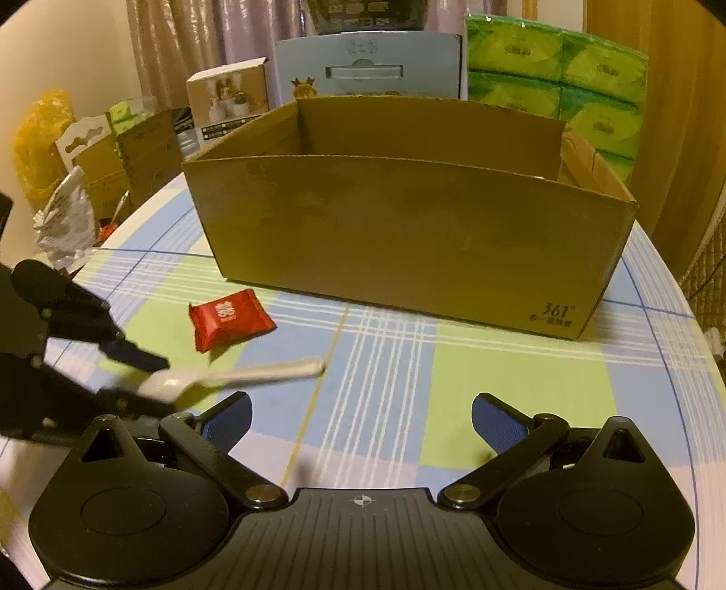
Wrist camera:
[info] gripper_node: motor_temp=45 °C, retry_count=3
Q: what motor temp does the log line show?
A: 45 °c
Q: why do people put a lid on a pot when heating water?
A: a lid keeps the heat in, so the water boils faster.
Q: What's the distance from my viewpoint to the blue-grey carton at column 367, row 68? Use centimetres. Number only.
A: 38.4
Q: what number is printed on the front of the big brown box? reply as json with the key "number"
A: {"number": 361}
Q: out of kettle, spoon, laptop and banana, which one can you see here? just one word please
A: spoon
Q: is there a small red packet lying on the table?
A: yes, there is
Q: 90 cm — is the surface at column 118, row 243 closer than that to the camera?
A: Yes.
